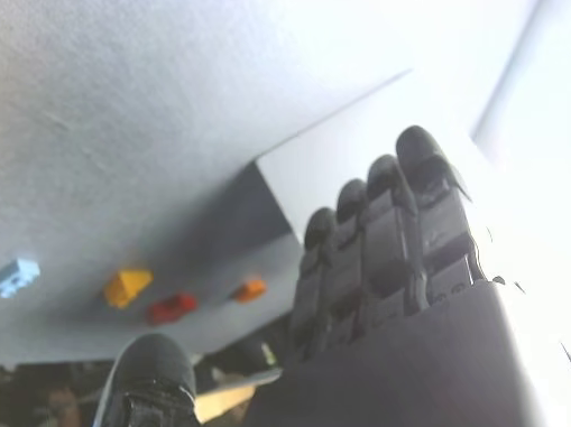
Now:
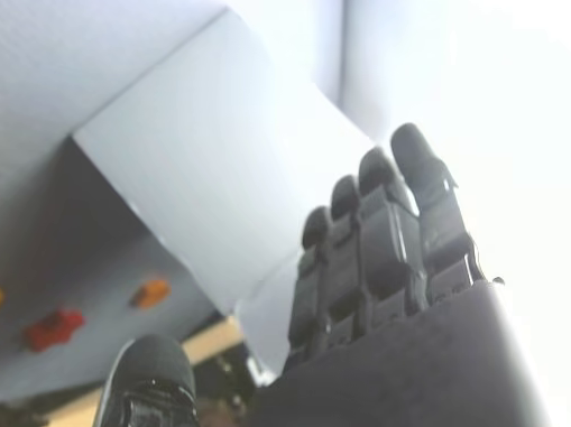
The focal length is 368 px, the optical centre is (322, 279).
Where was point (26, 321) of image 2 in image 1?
[155, 299]
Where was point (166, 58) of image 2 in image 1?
[350, 106]
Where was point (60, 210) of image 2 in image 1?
[220, 217]
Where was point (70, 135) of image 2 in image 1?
[254, 160]
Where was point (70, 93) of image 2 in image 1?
[269, 128]
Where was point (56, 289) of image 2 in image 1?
[187, 278]
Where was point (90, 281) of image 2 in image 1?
[213, 275]
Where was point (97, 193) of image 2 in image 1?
[251, 207]
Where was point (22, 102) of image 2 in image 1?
[234, 133]
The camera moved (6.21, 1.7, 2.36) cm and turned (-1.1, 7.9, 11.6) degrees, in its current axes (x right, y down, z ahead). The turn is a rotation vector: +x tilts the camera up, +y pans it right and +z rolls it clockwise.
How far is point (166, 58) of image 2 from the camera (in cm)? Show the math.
In image 1: (350, 106)
Lens distortion: small
Corrected for the turn = (350, 106) rotated by (1.1, -7.9, -11.6) degrees = (263, 99)
Disparity in x = 263 - 166 = 97 px
Pixels from centre = 263 - 322 = -59 px
Depth = (focal length × move right - pixels from centre × move ahead) / disparity = (368 × 6.21 - (-59) × 2.36) / 97 = (2285.28 - (-139.24)) / 97 = 2424.52 / 97 = 25.0 cm
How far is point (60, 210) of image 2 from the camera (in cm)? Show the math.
In image 1: (220, 217)
Lens distortion: small
Corrected for the turn = (220, 217) rotated by (1.1, -7.9, -11.6) degrees = (151, 235)
Disparity in x = 151 - 60 = 91 px
Pixels from centre = 151 - 322 = -171 px
Depth = (focal length × move right - pixels from centre × move ahead) / disparity = (368 × 6.21 - (-171) × 2.36) / 91 = (2285.28 - (-403.56)) / 91 = 2688.84 / 91 = 29.5 cm
